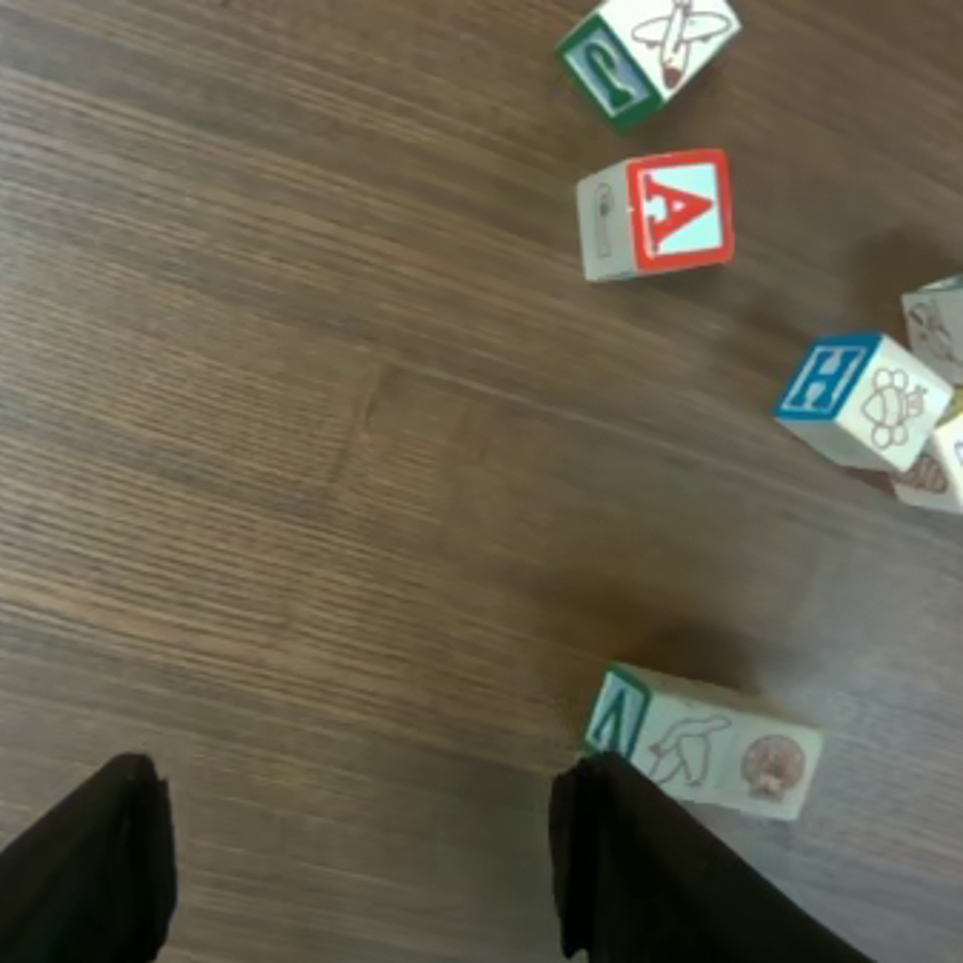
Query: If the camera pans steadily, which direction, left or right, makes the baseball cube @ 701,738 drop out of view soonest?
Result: left
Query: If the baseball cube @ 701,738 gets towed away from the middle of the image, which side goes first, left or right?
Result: right
